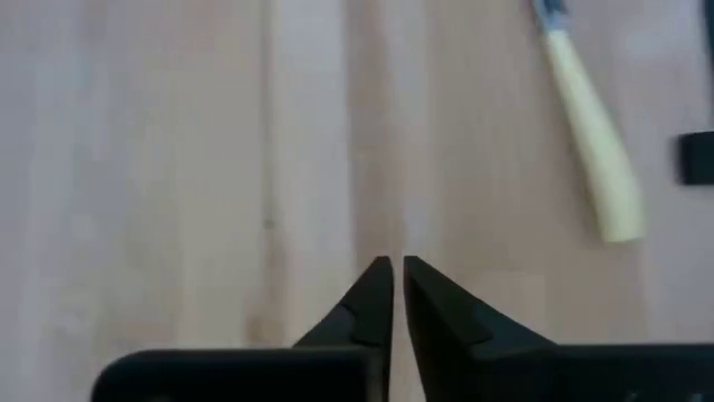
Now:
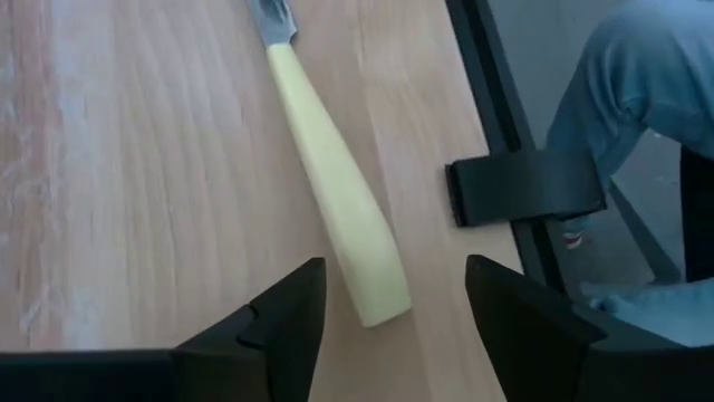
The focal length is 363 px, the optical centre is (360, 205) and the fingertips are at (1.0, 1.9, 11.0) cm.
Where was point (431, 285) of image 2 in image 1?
[657, 222]
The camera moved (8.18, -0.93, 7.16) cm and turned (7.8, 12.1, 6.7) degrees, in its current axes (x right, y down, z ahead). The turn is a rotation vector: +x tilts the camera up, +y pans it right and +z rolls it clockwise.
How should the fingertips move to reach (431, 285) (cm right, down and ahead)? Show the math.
Same point in image 1: (657, 222)
Lens distortion: small
With the camera's turn undone = (657, 222) rotated by (-7.8, -12.1, -6.7) degrees = (551, 240)
Shift in x = 551 - 431 = 120 px
Pixels from centre = 551 - 360 = 191 px
Depth = (focal length · move right - pixels from centre · move ahead) / shift = (363 · 8.18 - 191 · 7.16) / 120 = (2969.34 - 1367.56) / 120 = 1601.78 / 120 = 13.3 cm
Right of the camera = (x - centre x) · depth / focal length = (431 - 360) · 13.3 / 363 = 2.6 cm
Down from the camera = (y - centre y) · depth / focal length = (285 - 205) · 13.3 / 363 = 2.9 cm
From the fingertips = (right, down, depth) - fingertips = (2.6, 2.9, 13.3) - (1.0, 1.9, 11.0) = (1.6, 1.0, 2.3) cm
Between the fingers? no
